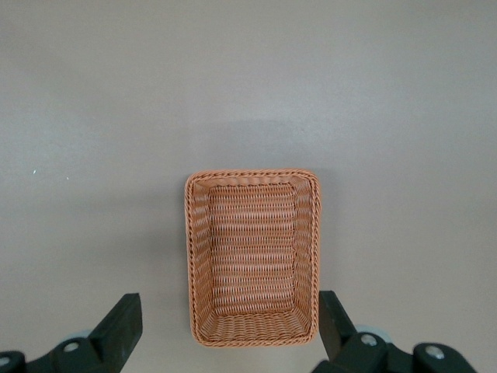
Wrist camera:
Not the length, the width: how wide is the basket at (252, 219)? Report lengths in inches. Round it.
roughly 9 in

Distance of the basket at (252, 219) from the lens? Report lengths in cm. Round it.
roughly 60 cm

